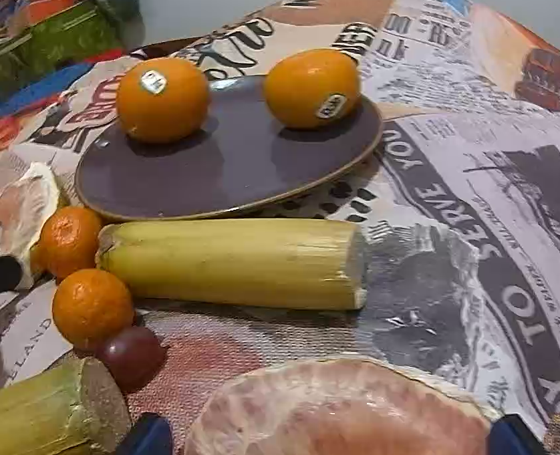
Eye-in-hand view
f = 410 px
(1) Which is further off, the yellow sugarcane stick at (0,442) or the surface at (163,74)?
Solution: The surface at (163,74).
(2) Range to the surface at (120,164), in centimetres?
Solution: Around 26.2 centimetres.
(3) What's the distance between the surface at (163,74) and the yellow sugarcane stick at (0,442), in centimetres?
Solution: Around 22.7 centimetres.
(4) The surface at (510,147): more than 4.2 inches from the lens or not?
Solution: Yes.
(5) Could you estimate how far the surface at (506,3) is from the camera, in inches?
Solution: Around 43.7 inches.
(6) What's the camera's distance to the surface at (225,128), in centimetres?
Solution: Around 28.4 centimetres.
